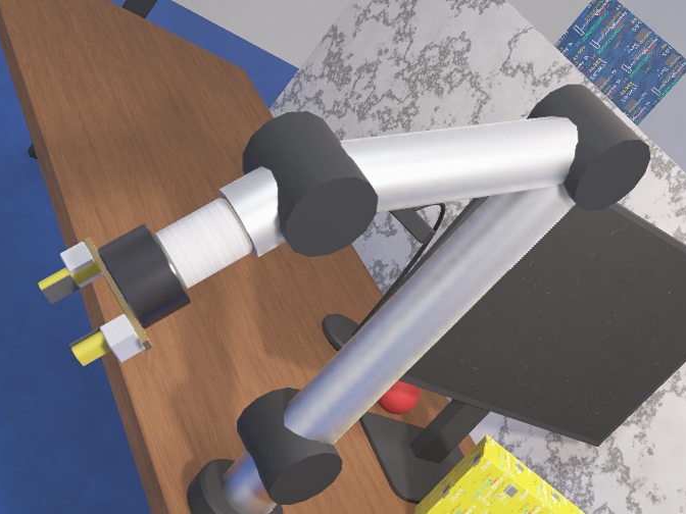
A straight line from the spot at pixel <443, 486> to the monitor at <560, 340> would be 1 ft long.
The photo places the monitor at <560, 340> at a depth of 5 ft.
Relative to the camera, the spot at pixel <387, 294> sits at a depth of 5 ft.
The scene depth at the spot at pixel <165, 484> is 4 ft.
In the depth comparison of the spot at pixel <452, 480> and the spot at pixel <46, 294>, the closer one is the spot at pixel <46, 294>.
The depth of the spot at pixel <443, 486> is 5 ft.
The scene depth at the spot at pixel <227, 430> is 4 ft.
The depth of the spot at pixel <260, 387> is 5 ft.
